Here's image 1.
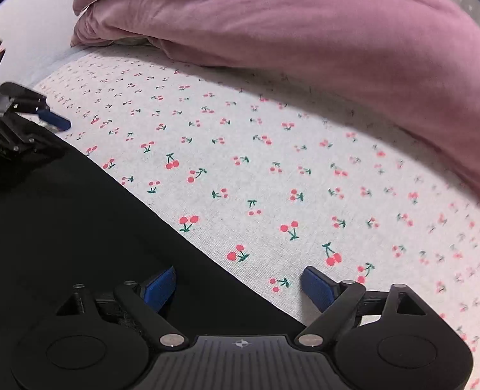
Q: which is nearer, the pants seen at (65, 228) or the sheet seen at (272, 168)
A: The pants
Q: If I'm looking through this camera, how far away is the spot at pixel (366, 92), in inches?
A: Approx. 9.0 in
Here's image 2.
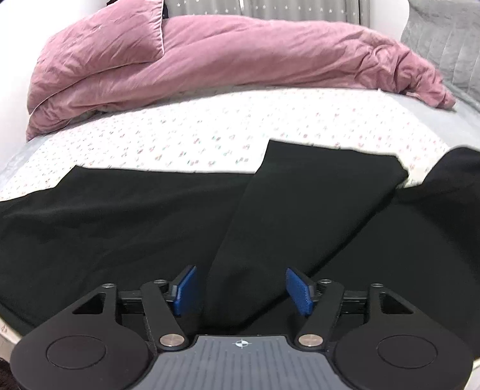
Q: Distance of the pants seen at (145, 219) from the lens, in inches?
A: Approx. 11.4 in
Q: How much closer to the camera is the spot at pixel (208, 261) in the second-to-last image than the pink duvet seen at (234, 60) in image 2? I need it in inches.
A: 18.2 in
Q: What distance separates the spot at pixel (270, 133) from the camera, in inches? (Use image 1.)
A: Approx. 9.1 in
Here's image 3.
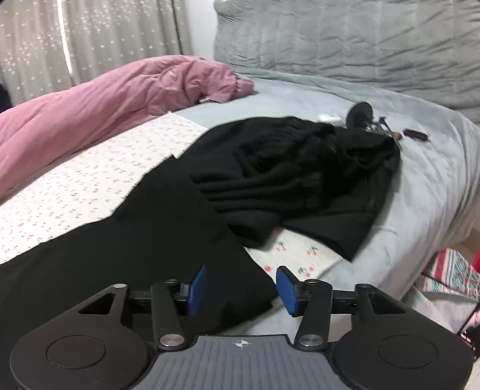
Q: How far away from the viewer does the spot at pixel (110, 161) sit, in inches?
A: Approx. 20.1 in
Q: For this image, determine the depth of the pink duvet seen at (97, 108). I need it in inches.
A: Approx. 25.1 in
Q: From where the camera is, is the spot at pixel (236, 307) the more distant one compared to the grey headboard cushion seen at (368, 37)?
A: No
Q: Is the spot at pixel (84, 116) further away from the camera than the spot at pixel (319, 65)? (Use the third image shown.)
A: No
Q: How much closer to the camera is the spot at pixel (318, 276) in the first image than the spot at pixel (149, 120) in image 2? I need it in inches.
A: 18.0 in
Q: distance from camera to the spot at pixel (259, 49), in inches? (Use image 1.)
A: Approx. 10.2 in
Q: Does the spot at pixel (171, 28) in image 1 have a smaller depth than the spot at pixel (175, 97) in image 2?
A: Yes
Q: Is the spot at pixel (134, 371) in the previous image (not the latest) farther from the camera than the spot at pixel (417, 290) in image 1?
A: No
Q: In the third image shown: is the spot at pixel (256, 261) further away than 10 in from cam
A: No
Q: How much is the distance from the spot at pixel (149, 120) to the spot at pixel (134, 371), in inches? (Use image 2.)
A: Approx. 24.3 in
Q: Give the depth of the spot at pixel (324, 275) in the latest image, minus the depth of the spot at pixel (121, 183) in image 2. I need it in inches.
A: -5.9 in
